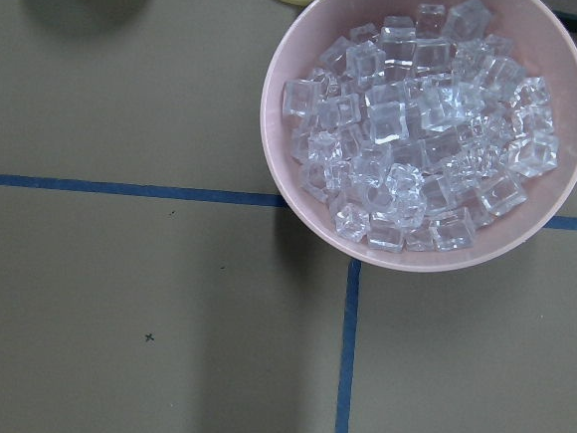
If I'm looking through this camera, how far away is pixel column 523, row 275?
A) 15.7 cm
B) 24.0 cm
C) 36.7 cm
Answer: C
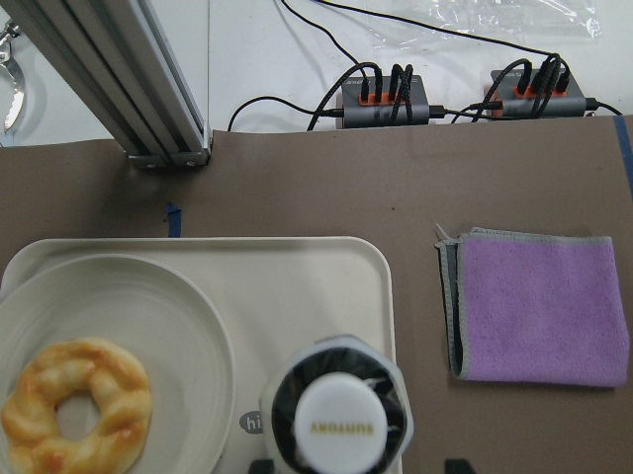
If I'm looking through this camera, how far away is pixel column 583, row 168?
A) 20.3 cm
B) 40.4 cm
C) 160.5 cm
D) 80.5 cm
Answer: B
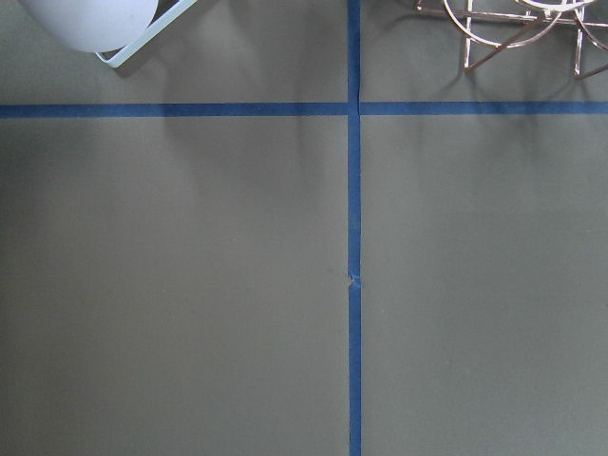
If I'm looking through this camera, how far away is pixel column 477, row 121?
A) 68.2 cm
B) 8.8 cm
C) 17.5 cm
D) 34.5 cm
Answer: D
